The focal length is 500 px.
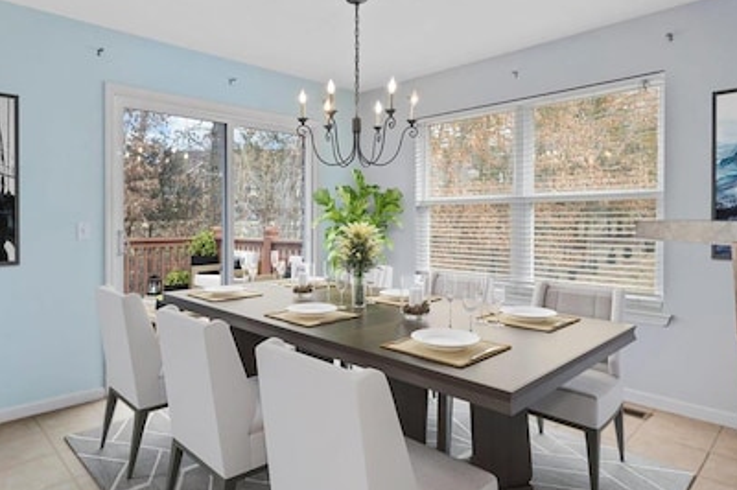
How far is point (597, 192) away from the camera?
3.76 meters

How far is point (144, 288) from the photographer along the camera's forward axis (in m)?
3.61

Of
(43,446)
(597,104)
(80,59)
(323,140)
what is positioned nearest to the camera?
(43,446)

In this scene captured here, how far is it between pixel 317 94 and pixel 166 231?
6.61 feet

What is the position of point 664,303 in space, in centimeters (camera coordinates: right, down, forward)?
(185, 36, 351)

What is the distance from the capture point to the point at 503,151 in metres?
4.23

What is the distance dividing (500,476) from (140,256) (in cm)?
272

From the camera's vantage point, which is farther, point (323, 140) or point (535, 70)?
point (323, 140)

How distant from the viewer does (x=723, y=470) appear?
9.08ft

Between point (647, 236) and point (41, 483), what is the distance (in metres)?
2.65

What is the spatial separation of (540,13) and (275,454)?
310 centimetres

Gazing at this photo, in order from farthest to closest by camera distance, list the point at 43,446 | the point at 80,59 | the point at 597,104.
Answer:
1. the point at 597,104
2. the point at 80,59
3. the point at 43,446

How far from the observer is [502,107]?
4147 mm

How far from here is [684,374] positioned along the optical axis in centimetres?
345

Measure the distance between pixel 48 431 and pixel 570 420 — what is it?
2.75 m

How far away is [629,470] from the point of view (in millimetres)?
2705

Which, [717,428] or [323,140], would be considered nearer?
[717,428]

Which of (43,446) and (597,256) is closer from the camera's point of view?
(43,446)

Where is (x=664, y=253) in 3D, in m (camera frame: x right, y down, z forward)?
(1.86, 0.04, 3.51)

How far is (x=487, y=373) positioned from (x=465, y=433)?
1630mm

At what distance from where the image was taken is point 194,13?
305 centimetres

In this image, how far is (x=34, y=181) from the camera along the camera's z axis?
9.61 feet

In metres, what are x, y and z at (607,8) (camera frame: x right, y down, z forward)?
(1.46, -1.49, 3.30)
